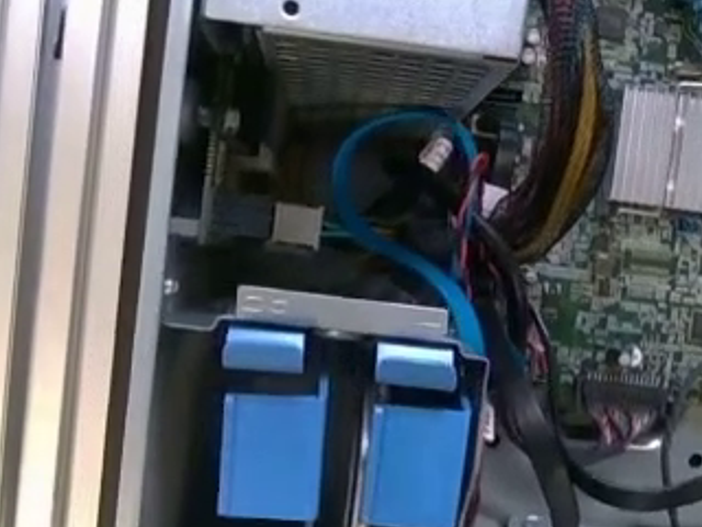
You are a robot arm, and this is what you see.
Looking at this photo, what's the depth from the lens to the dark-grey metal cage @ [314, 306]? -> ~181 mm.
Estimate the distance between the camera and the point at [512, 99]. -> ~307 mm.
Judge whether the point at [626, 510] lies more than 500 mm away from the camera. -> No.
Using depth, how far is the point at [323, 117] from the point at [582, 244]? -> ~114 mm.
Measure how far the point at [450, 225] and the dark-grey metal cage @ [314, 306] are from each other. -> ~66 mm.
